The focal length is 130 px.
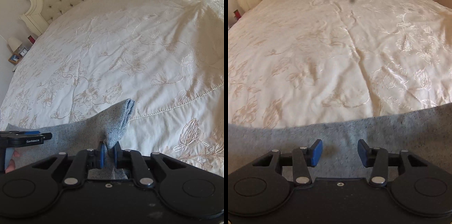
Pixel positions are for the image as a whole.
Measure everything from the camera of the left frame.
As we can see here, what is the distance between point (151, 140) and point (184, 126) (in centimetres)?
6.7

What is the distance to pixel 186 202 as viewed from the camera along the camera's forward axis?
37mm

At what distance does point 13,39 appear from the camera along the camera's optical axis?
1.250m

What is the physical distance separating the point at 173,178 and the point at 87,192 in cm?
4.4

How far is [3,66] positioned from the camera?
128.2 centimetres

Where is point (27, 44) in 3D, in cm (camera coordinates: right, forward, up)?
(-127.8, 143.6, 105.1)

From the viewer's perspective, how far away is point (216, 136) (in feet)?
0.574

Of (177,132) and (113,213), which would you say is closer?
(113,213)

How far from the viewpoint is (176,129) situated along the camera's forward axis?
8.31 inches

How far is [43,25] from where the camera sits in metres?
1.327

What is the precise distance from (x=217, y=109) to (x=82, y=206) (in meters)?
0.270

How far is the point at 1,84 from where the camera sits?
1259mm

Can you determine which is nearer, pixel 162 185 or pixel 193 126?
pixel 162 185

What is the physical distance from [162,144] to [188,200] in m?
0.182

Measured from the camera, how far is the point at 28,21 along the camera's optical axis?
3.767 ft

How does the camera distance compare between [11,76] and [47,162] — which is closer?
[47,162]

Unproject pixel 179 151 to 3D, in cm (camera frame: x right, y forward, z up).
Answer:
(11.8, 19.4, -6.8)
